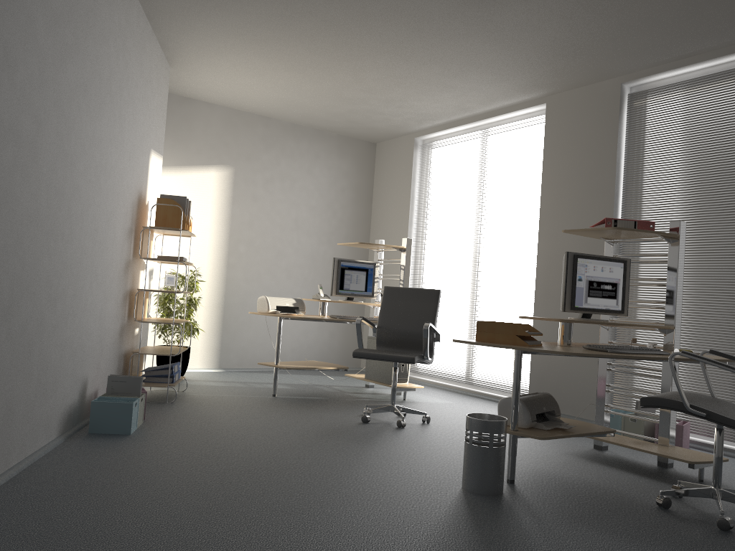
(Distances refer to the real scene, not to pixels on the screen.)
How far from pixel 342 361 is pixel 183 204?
3521 mm

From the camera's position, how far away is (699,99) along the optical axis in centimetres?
496

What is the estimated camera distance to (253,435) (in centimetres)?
408

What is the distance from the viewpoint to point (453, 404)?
5.97 m

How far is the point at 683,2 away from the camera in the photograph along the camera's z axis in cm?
413

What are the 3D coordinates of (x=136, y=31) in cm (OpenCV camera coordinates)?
(-169, -178, 465)

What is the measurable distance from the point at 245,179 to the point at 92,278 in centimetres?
354

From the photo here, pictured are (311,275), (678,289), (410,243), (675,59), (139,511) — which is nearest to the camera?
(139,511)

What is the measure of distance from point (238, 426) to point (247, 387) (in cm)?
178

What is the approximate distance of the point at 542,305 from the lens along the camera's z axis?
5964 millimetres

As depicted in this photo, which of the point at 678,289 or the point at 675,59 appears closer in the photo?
the point at 678,289

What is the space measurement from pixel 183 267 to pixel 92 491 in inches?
172

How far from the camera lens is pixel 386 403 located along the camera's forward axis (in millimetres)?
5737

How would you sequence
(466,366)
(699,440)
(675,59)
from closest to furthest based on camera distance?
(699,440), (675,59), (466,366)

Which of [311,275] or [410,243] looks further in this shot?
[311,275]

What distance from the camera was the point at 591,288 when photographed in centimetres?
400

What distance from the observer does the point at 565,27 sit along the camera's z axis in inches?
182

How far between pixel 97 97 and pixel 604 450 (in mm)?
4023

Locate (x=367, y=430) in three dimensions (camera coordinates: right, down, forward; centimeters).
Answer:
(0, 110, 449)

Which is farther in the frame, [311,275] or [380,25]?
[311,275]

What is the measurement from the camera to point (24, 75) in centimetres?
277

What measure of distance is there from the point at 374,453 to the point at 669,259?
224cm

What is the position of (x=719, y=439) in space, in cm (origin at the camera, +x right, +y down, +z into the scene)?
(172, 80, 312)
